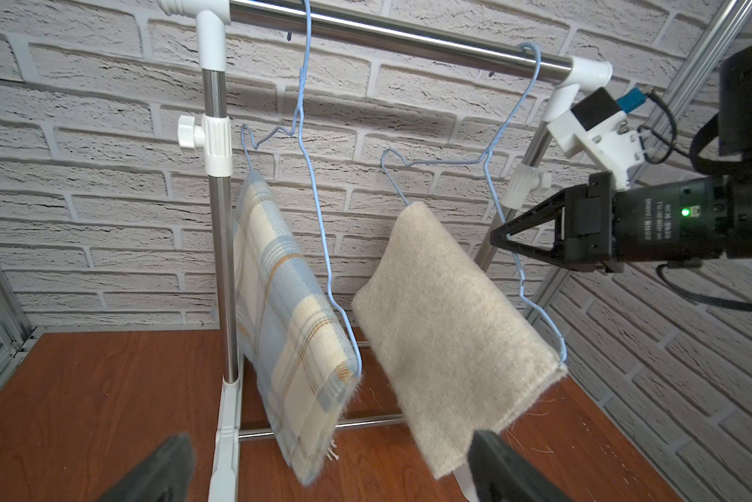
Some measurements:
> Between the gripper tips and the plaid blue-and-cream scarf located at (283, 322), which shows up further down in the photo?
the gripper tips
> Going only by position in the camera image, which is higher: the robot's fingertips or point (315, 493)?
the robot's fingertips
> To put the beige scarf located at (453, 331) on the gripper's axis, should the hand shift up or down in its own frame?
down
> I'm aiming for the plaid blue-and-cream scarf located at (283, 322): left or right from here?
left
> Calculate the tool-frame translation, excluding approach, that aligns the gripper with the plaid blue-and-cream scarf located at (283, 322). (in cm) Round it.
left by 6 cm, down by 11 cm
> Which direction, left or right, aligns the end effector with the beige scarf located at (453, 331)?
right
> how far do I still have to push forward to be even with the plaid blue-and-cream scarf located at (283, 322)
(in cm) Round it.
22 cm
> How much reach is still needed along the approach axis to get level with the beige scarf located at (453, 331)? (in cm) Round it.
22 cm
